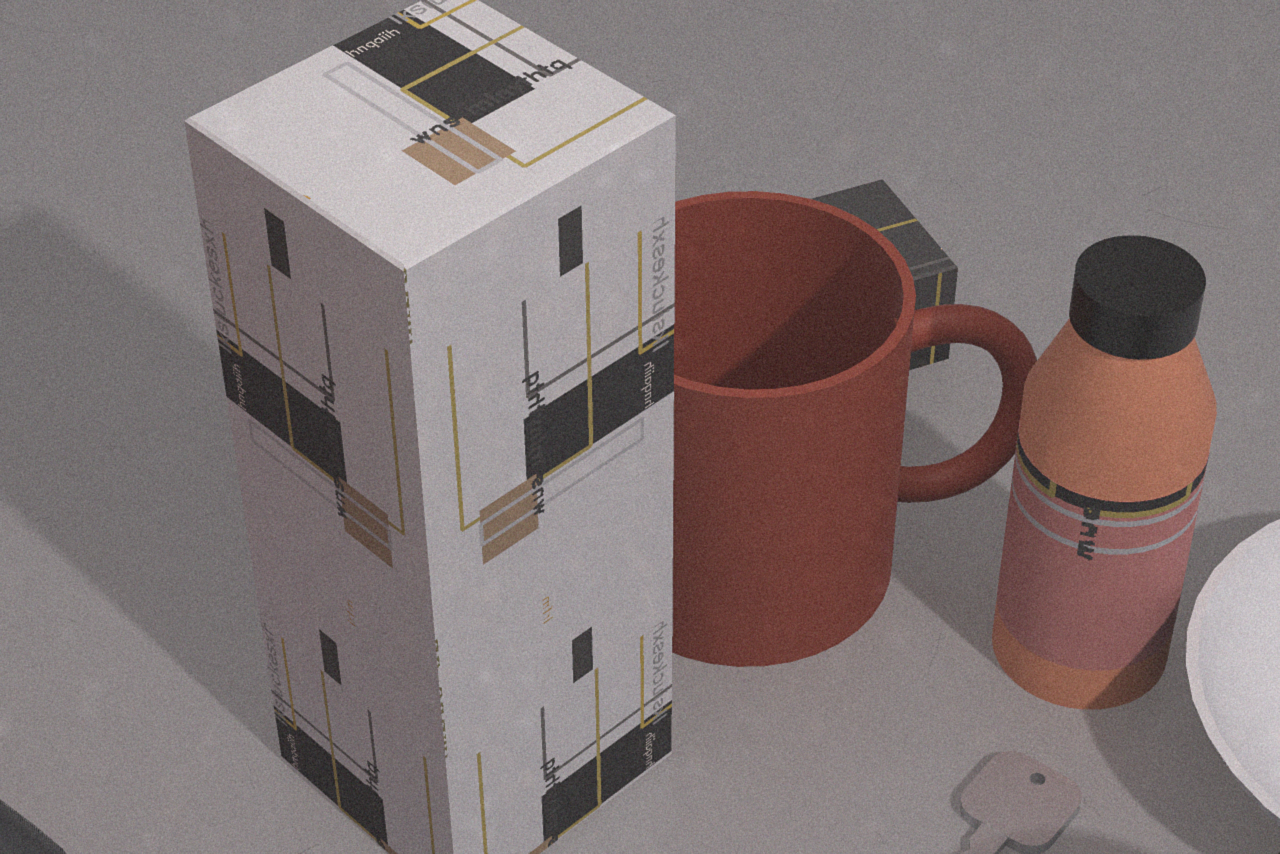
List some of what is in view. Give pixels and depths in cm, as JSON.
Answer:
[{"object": "key", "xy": [1018, 805], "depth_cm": 62.1}, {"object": "bottle", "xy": [1107, 481], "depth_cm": 59.6}]

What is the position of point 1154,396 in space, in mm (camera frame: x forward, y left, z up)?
(586, -120, 7)

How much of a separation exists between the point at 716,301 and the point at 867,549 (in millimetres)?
80

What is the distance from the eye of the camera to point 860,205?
0.749 metres

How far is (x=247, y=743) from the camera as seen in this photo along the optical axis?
25.27 inches

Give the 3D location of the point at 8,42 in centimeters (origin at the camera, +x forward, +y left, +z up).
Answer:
(88.1, 22.1, 13.4)

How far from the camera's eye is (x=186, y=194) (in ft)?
2.672

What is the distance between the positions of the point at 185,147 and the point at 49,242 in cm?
6.2

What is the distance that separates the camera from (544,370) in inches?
20.35

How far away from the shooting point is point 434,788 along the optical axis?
0.575 meters

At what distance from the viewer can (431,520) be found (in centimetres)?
51.4

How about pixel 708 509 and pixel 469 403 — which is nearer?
pixel 469 403

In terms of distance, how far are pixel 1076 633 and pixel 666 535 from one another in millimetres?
117

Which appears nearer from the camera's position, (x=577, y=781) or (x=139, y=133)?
(x=577, y=781)

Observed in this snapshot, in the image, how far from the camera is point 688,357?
2.258 feet

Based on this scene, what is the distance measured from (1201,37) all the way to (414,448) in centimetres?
47.1

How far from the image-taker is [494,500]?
1.728 feet

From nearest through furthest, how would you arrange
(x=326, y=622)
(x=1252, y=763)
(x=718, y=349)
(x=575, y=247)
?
1. (x=575, y=247)
2. (x=326, y=622)
3. (x=1252, y=763)
4. (x=718, y=349)
